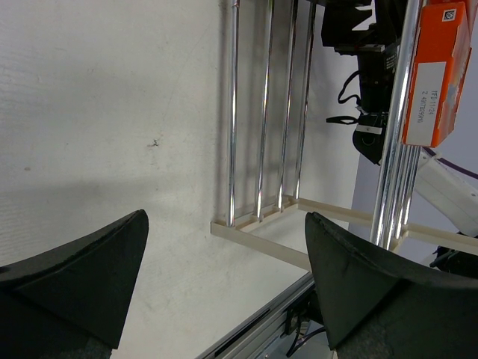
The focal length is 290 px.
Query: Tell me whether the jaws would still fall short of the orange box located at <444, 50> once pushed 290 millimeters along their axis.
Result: No
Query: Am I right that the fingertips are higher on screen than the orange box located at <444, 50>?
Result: No
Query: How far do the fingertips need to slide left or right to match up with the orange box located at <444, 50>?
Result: Right by 152 millimeters
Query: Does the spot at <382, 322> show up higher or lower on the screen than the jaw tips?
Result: Lower
